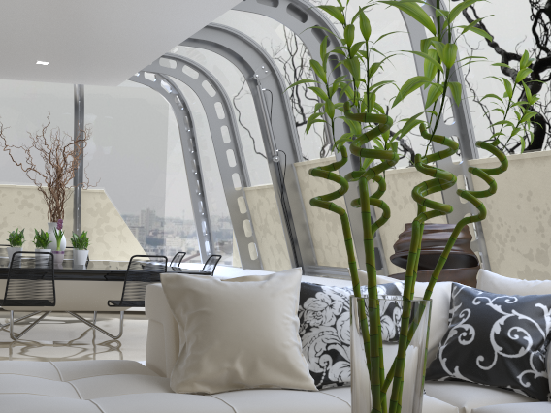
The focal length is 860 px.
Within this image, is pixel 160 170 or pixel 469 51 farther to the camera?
pixel 160 170

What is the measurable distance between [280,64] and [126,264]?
2895mm

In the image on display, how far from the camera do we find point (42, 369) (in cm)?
367

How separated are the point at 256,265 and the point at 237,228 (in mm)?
527

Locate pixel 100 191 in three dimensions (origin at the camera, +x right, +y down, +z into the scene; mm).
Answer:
(-2438, -206, 12027)

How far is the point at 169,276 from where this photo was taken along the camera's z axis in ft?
11.8

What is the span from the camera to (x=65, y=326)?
10.0m

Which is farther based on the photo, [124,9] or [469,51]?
[124,9]

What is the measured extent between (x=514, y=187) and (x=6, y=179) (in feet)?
26.2

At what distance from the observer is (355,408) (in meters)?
2.06

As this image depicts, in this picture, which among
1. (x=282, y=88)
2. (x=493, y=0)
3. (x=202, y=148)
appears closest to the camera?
(x=493, y=0)

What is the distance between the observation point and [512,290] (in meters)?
4.02

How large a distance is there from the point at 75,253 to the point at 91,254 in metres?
3.26

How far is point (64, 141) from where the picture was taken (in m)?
11.9

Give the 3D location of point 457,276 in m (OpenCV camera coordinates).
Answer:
(1.13, 0.44, 5.31)

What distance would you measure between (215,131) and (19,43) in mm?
2827

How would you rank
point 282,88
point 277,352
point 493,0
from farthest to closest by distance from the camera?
point 282,88 > point 493,0 > point 277,352

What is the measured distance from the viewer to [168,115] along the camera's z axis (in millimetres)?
11977

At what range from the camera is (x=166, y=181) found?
12210 mm

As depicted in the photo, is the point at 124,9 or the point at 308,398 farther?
the point at 124,9

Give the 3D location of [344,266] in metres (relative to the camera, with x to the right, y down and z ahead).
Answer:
(0.70, 0.60, 8.64)

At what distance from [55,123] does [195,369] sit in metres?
9.08

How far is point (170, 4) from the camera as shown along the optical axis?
22.4 ft
